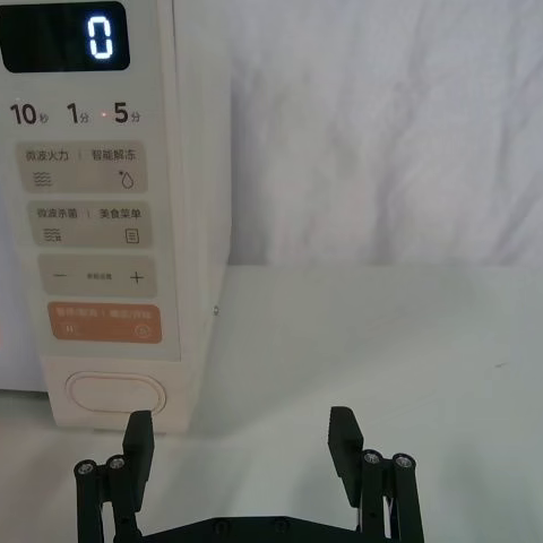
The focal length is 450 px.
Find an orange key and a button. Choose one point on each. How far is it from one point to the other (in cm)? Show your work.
Orange key: pixel (104, 324), depth ≈ 22.5 cm
Button: pixel (115, 394), depth ≈ 24.5 cm
Difference in the image plane ≈ 4.1 cm
Depth difference = 24.5 − 22.5 = 2.0 cm
Straight-line distance = √(difference in the image plane² + depth difference²) = √(4.1² + 2.0²) = 4.6 cm
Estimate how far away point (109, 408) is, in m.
0.25
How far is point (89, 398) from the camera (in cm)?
24.8
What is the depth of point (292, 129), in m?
0.51
